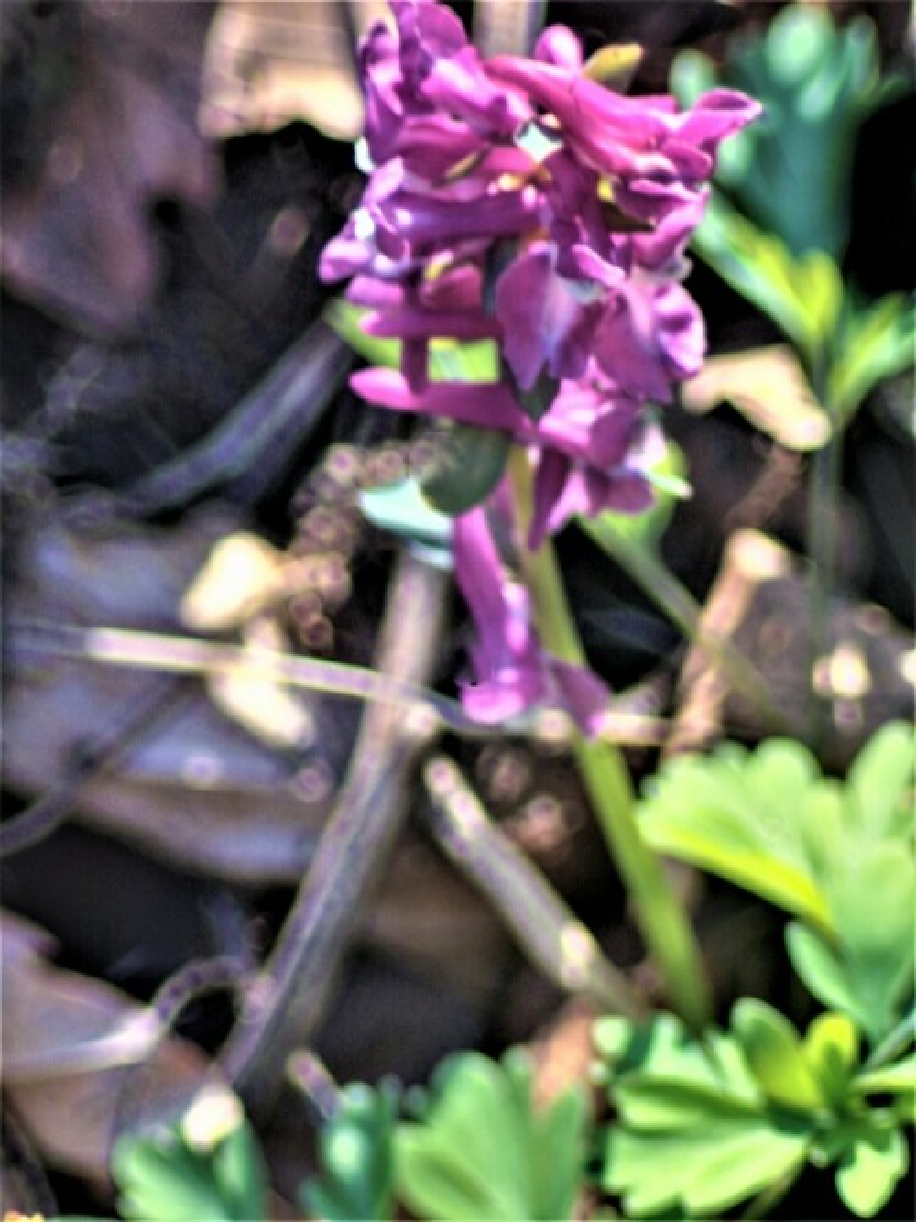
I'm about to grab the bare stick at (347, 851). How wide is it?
roughly 0.7 cm
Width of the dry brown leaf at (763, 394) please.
My estimate is 0.9 cm.
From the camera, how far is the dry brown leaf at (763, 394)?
Estimated at 23.7 cm.
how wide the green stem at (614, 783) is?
Around 0.4 cm across.
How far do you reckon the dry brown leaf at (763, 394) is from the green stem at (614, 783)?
Roughly 5.2 cm in a straight line.
